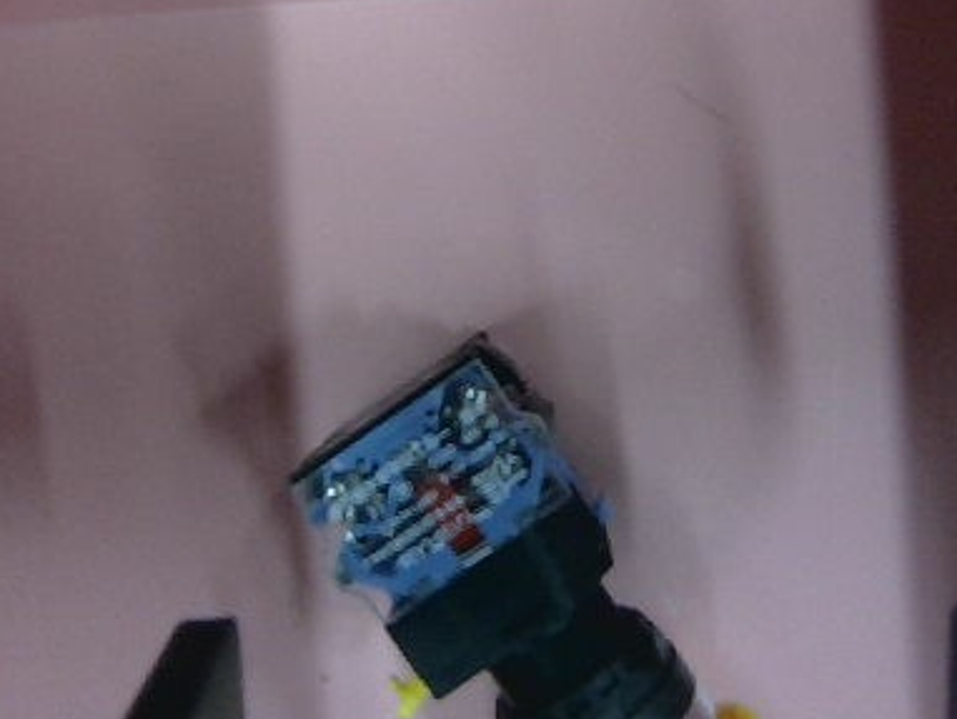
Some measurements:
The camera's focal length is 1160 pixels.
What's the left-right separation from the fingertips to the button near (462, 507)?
1.7 centimeters to the left.
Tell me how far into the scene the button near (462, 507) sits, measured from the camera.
16.1 centimeters.
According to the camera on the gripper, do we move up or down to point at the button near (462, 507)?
Up.
